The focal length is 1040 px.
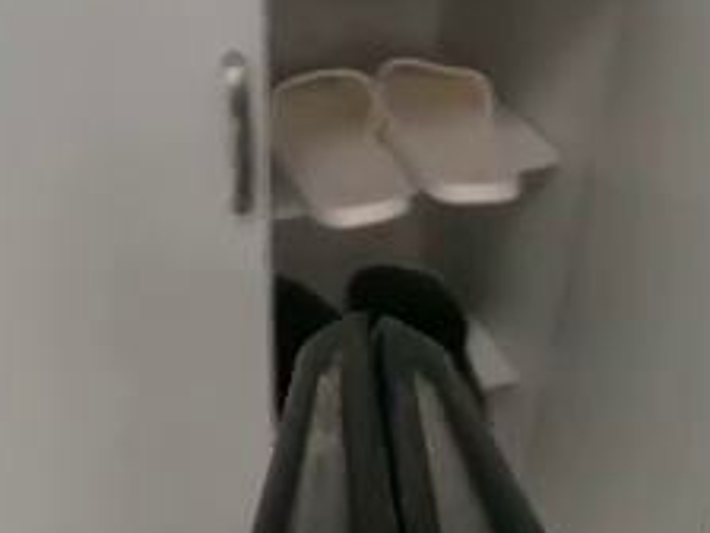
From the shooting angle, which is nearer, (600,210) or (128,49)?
(128,49)

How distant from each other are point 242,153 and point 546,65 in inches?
12.81

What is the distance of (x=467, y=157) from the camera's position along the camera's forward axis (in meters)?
0.808

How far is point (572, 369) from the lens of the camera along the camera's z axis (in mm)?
900

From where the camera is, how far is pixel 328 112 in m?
0.830

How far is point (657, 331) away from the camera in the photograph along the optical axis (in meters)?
0.770

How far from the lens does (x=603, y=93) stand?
0.780m

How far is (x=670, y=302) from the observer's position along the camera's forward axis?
0.752m

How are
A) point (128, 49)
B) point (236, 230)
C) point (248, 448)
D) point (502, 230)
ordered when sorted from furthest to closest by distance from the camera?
point (502, 230)
point (248, 448)
point (236, 230)
point (128, 49)

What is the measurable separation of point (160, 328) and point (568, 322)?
36.3 cm

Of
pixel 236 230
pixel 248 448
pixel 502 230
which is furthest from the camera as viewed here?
pixel 502 230

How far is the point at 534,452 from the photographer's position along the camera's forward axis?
96.7 cm

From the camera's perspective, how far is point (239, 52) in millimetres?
599

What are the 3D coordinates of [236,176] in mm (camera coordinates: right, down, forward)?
(-73, -53, 636)

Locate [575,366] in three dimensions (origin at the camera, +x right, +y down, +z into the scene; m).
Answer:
(0.185, 0.086, 0.894)

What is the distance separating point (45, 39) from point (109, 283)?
0.162 metres

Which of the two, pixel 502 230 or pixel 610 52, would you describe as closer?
pixel 610 52

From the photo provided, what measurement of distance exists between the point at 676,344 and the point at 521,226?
219mm

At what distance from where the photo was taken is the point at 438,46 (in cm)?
102.7

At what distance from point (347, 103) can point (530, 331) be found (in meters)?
0.272

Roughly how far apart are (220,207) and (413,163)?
0.660ft

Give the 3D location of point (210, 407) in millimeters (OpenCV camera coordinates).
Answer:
(-106, 102, 744)
